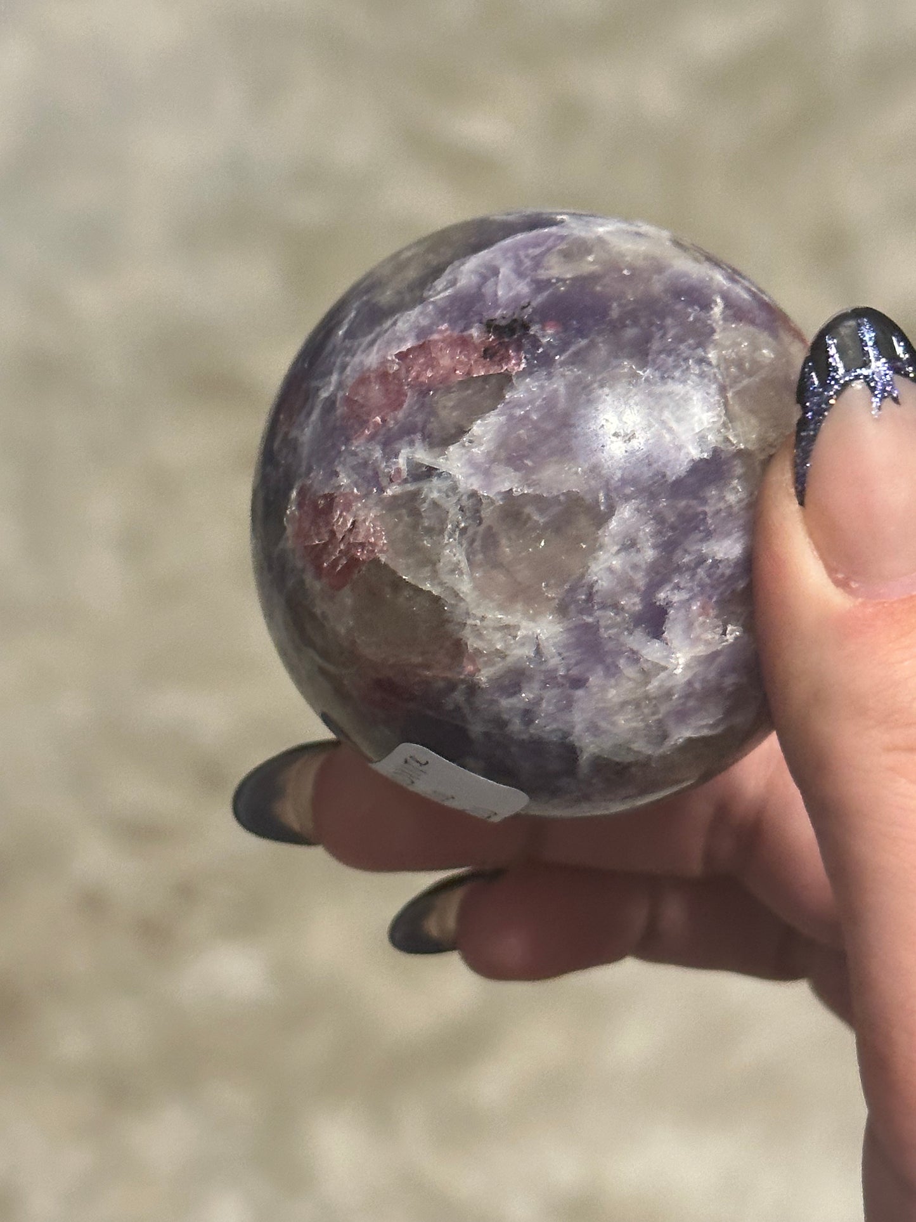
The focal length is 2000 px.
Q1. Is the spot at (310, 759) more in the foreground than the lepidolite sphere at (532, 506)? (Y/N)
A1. N

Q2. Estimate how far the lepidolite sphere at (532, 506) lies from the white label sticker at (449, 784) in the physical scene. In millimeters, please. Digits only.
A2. 33

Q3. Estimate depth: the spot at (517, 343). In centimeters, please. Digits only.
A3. 19.0

